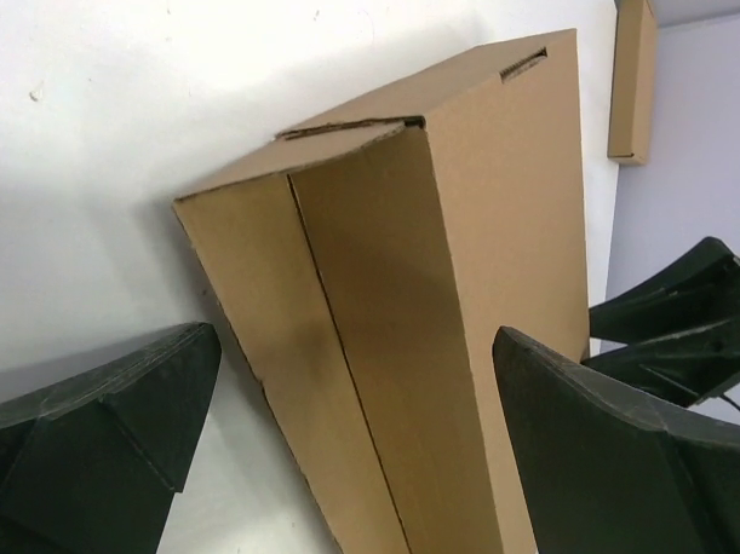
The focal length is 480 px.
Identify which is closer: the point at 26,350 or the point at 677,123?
the point at 26,350

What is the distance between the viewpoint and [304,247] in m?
0.18

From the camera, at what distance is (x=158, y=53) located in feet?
0.44

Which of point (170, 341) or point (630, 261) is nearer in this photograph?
point (170, 341)

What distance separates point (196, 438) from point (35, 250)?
6.5cm

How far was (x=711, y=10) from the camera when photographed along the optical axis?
672 millimetres

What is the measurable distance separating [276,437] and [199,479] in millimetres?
35

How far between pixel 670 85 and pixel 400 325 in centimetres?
76.1

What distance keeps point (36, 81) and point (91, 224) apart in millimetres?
35

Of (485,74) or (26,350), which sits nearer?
(26,350)

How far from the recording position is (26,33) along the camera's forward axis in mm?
109

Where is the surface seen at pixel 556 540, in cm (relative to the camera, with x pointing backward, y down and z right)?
(-9.9, 5.6, 4.0)

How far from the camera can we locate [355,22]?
201 mm

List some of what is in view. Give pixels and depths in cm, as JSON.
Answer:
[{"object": "paper box", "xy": [460, 228], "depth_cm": 15.5}]

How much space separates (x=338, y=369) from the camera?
0.20 meters

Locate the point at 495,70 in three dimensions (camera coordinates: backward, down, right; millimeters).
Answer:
(-178, -78, 48)

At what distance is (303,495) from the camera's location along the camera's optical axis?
19.7 centimetres

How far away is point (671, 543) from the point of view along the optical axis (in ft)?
0.21
